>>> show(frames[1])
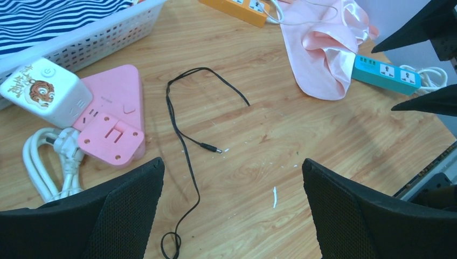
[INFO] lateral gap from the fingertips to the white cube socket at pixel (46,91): 19.9 cm left
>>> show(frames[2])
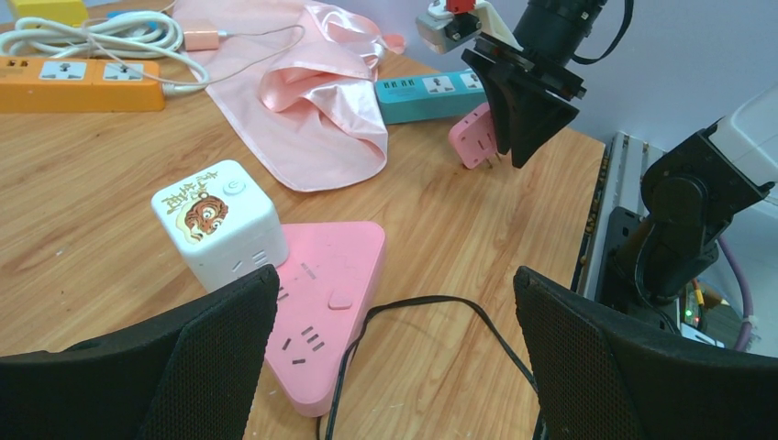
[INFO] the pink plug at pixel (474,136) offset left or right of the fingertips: 8.1 cm right
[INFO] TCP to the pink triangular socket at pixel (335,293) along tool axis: 4.9 cm
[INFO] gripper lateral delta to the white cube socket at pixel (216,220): 10.1 cm left
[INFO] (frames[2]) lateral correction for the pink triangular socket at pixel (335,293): 4.0 cm left
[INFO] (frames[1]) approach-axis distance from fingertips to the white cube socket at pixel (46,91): 10.3 cm
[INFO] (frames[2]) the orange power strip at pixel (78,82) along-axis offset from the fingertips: 25.5 cm
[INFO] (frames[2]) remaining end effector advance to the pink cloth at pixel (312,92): 30.9 cm
